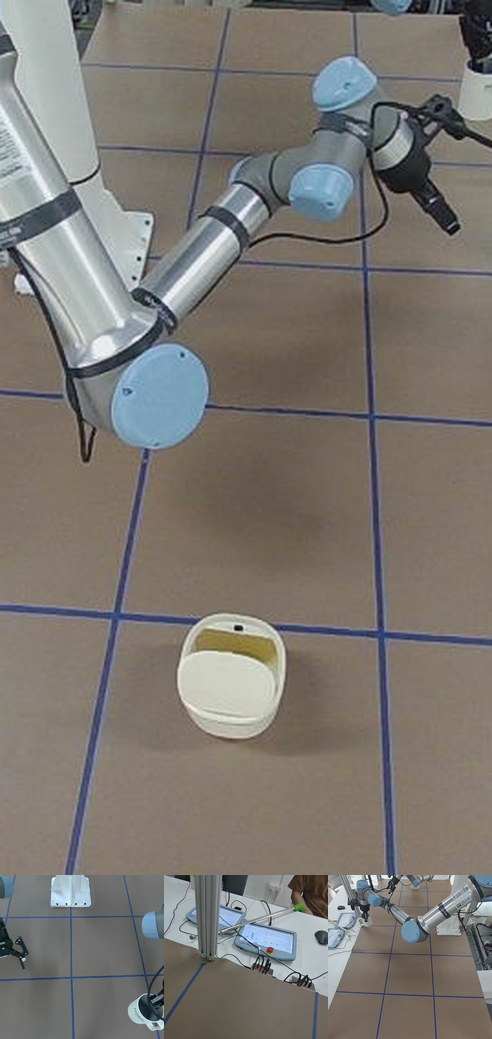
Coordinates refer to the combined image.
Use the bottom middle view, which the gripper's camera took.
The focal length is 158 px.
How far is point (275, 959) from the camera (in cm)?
75.0
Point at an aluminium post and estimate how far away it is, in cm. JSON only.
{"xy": [207, 916], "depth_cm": 44.8}
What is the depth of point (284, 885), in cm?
212.7
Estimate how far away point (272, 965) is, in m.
0.728
